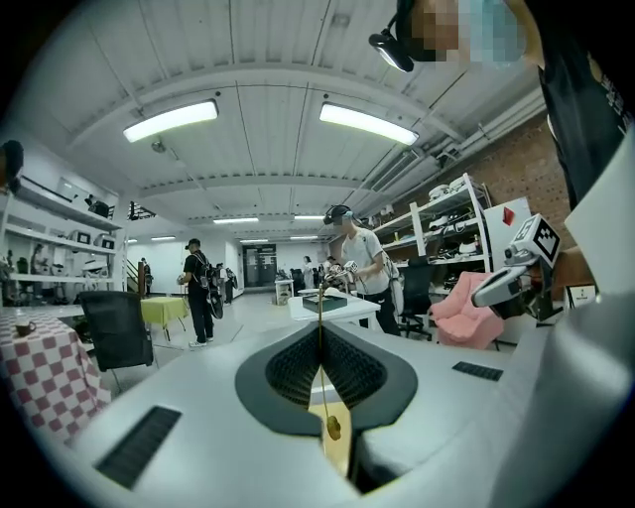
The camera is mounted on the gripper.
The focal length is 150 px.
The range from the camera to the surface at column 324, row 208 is 4.83 m.
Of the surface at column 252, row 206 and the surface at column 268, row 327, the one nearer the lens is the surface at column 268, row 327.
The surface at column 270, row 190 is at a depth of 3.38 m.
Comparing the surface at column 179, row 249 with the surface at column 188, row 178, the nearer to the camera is the surface at column 188, row 178.
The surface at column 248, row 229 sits 4.90 m from the camera.
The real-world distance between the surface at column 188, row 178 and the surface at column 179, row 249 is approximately 2.98 m.
